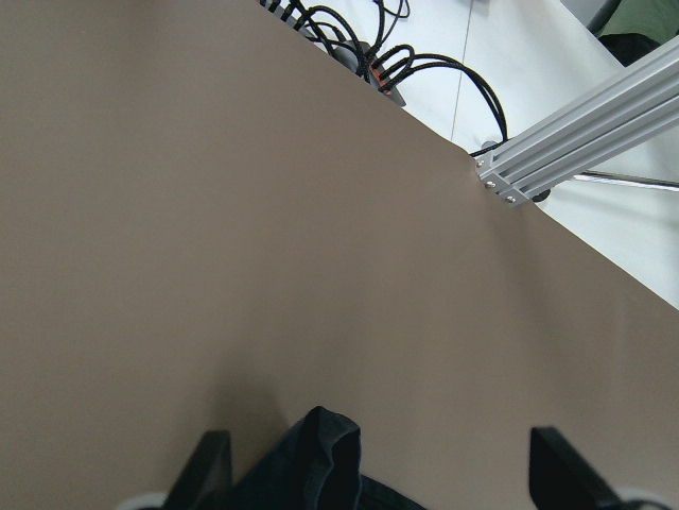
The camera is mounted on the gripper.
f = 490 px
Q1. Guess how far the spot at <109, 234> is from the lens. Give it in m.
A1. Approximately 0.31 metres.

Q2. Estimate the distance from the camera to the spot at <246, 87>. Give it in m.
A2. Approximately 0.41 metres.

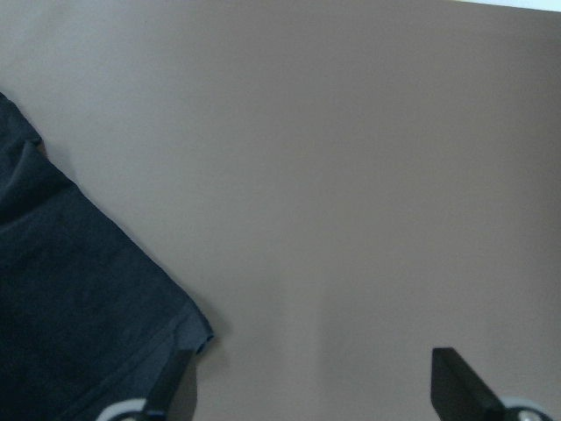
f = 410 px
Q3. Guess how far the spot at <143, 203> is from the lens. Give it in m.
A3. Approximately 0.27 metres.

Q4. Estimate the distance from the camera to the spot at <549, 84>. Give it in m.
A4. Approximately 0.31 metres.

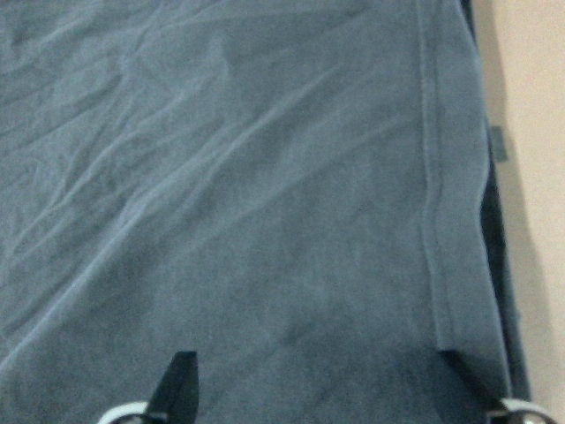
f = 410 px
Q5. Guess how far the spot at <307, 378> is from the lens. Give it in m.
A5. Approximately 0.16 metres.

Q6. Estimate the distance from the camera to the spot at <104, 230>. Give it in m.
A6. Approximately 0.22 metres.

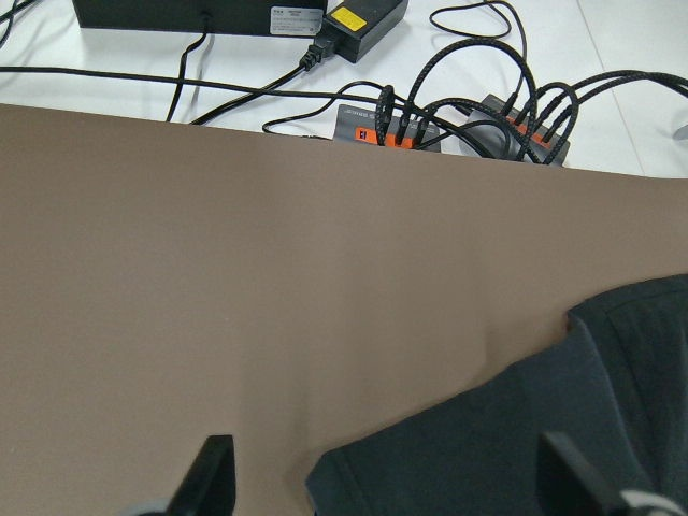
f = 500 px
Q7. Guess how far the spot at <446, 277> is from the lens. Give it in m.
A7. Approximately 0.31 metres.

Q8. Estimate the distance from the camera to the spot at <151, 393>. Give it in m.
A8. Approximately 0.24 metres.

